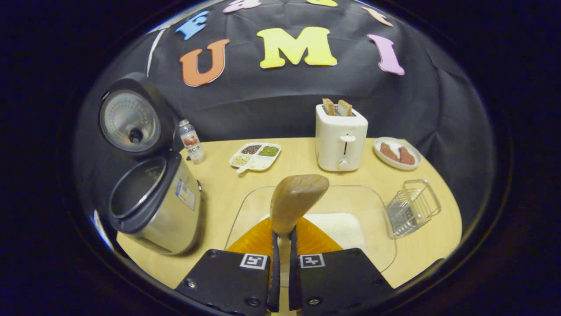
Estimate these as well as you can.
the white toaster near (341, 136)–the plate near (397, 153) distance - 312mm
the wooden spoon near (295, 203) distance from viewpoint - 84mm
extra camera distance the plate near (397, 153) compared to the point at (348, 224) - 167mm
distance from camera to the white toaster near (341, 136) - 311mm
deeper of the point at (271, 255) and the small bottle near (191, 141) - the small bottle near (191, 141)
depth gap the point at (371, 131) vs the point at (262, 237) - 534mm
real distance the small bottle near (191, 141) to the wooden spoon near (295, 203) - 494mm
